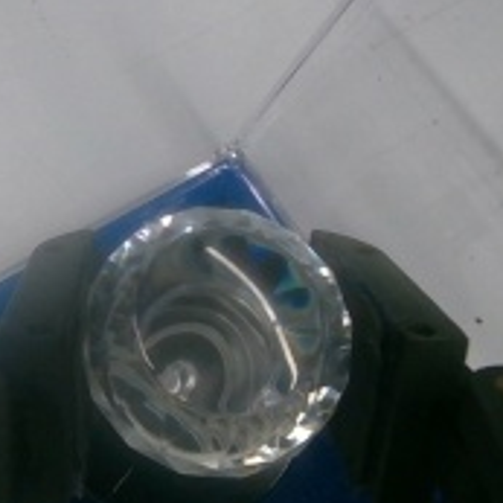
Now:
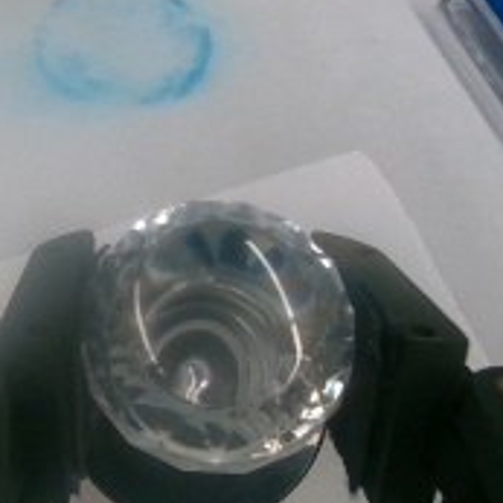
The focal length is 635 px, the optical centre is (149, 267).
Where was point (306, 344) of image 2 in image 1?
moved
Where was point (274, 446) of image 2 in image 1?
moved
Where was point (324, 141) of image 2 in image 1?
out of view
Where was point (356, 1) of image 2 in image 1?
out of view
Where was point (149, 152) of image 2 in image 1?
out of view
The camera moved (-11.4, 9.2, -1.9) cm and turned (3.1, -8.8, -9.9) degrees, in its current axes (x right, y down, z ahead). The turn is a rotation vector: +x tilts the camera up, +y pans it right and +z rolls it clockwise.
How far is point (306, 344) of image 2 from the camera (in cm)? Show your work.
In image 1: it moved, so can't triangulate
Depth by eye ≈ 8.2 cm
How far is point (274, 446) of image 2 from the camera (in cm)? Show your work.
In image 1: it moved, so can't triangulate
Depth by eye ≈ 7.8 cm
